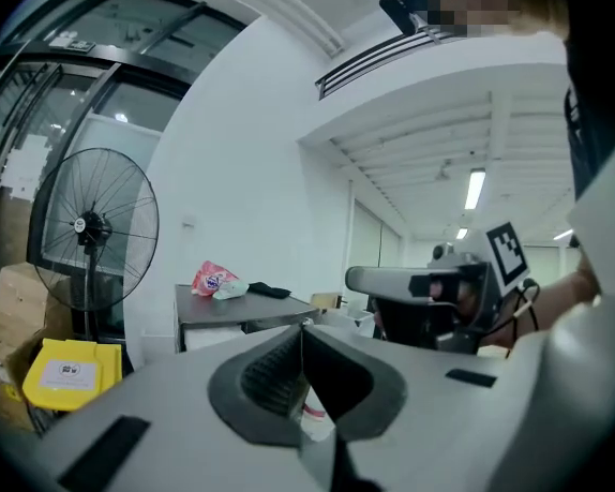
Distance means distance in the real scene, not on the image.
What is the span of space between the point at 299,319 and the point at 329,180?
1.913 m

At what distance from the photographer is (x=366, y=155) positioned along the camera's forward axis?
7.004ft

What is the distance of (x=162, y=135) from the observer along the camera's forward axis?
75.9cm

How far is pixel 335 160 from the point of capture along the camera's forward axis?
2.085 metres

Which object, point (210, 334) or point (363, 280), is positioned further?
point (210, 334)

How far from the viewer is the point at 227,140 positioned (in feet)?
3.673

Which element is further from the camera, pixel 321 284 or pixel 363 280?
pixel 321 284

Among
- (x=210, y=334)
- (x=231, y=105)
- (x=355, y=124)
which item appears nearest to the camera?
(x=210, y=334)

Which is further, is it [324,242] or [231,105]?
[324,242]

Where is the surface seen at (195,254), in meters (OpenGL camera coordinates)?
(-0.803, -0.064, -1.010)

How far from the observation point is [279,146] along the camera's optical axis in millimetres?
1490

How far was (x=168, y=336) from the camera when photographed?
83.7cm

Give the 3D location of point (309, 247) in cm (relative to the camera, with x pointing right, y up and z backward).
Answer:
(1.9, -1.3, -182.7)

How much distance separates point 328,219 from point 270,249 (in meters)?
0.952

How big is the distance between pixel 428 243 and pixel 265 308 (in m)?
5.228

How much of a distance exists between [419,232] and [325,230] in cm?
387.5

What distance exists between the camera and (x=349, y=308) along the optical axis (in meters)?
2.038

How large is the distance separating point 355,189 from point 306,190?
118.5 cm

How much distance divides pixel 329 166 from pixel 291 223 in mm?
1091

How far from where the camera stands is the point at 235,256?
1.225 metres

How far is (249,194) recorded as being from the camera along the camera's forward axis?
51.01 inches

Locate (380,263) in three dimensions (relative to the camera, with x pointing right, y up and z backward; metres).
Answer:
(1.744, -0.409, -3.664)

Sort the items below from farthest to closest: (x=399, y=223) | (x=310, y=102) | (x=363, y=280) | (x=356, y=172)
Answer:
(x=399, y=223)
(x=356, y=172)
(x=310, y=102)
(x=363, y=280)
